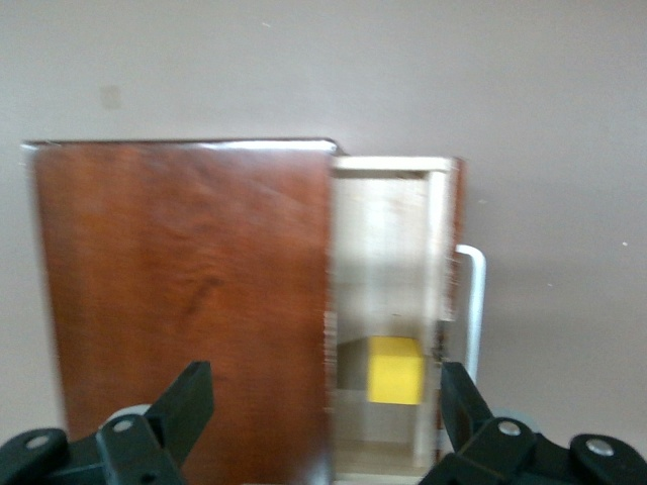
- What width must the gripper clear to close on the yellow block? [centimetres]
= 5.2
